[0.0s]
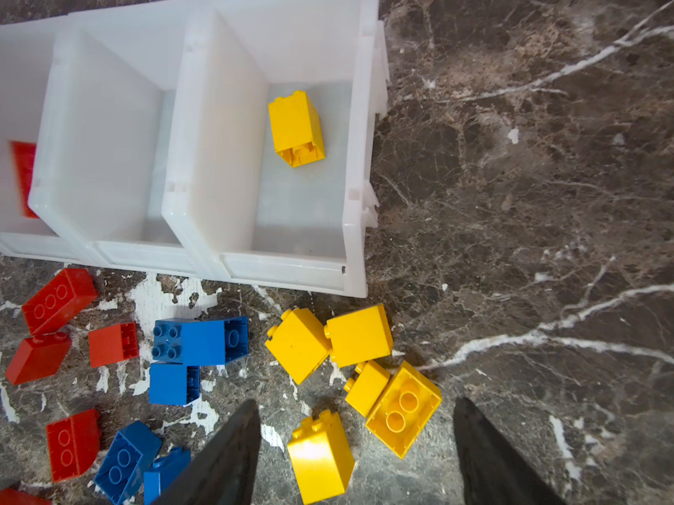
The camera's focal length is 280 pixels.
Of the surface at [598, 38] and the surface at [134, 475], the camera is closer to the surface at [598, 38].
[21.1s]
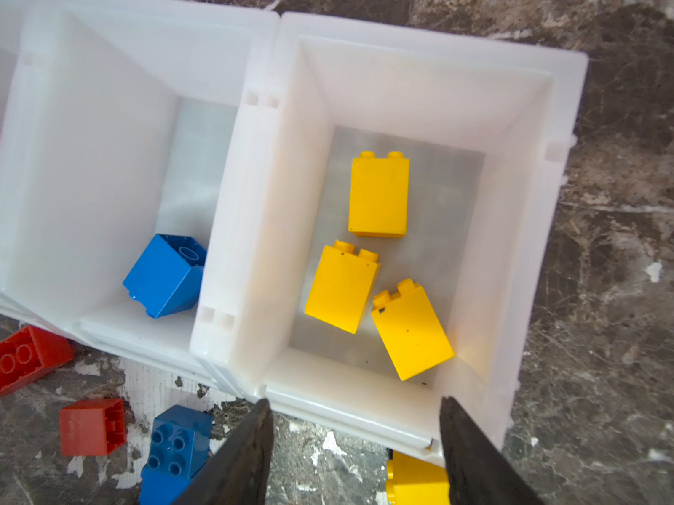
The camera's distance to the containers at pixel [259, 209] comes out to 12.1 cm.
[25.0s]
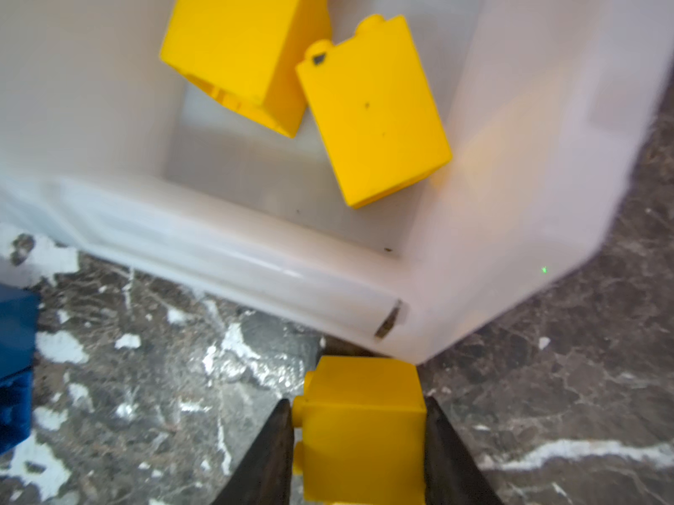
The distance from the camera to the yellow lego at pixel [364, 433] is 8.7 cm.
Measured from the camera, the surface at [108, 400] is 13.4 cm away.
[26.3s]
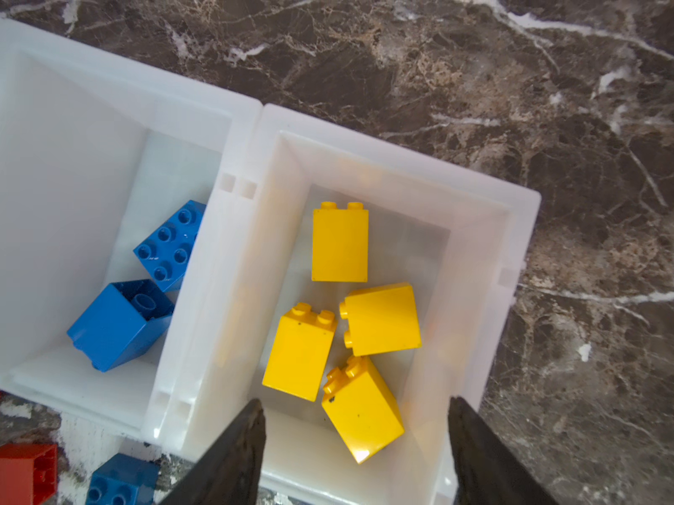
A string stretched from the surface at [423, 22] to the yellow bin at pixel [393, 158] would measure 14.4 cm.
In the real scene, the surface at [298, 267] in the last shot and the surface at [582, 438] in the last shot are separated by 21.8 cm, point to point.
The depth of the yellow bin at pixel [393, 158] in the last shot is 11.4 cm.
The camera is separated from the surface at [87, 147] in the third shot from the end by 16.7 cm.
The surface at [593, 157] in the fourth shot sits 18.1 cm from the camera.
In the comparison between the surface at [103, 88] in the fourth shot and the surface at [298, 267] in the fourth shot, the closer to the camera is the surface at [103, 88] in the fourth shot.
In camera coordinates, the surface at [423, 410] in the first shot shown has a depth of 19.0 cm.
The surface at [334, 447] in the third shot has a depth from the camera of 8.8 cm.
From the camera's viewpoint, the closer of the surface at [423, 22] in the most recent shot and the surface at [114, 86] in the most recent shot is the surface at [114, 86] in the most recent shot.
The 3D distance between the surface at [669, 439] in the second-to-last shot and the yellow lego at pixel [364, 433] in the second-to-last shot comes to 13.4 cm.
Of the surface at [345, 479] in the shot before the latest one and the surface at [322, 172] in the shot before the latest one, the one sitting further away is the surface at [322, 172] in the shot before the latest one.
